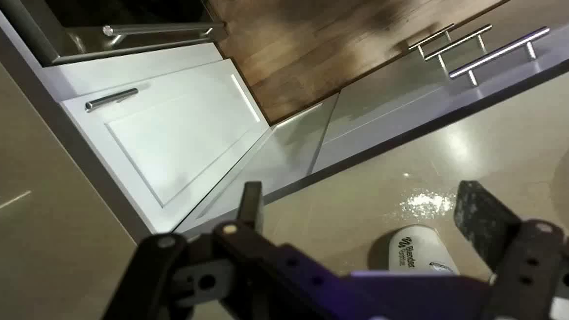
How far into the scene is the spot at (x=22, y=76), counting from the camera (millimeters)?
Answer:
Around 538 mm
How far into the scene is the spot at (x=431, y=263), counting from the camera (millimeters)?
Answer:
Around 374 mm
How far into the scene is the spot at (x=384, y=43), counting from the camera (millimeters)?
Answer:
Around 1288 mm
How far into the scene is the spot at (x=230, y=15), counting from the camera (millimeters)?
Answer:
Around 1359 mm
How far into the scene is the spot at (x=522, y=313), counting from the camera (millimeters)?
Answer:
Around 71 mm
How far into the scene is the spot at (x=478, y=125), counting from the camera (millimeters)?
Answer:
Around 407 mm
